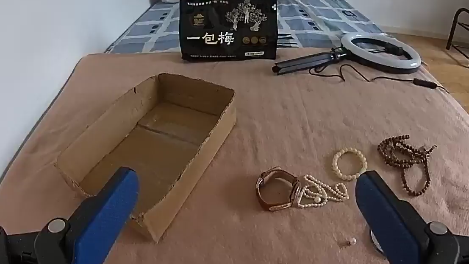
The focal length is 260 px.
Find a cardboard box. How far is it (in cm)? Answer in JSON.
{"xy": [165, 130], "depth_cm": 42.0}
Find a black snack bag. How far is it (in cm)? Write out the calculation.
Position in the image: (219, 28)
Opposite edges: (179, 28), (277, 28)
Size in pixels = 277 - 179 = 98 px
Real size: about 23.5 cm
Depth = focal length * real size / size in pixels = 260 * 23.5 / 98 = 62.3 cm
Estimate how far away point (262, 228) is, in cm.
28.7
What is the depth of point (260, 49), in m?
0.626
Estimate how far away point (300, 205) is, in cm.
31.0
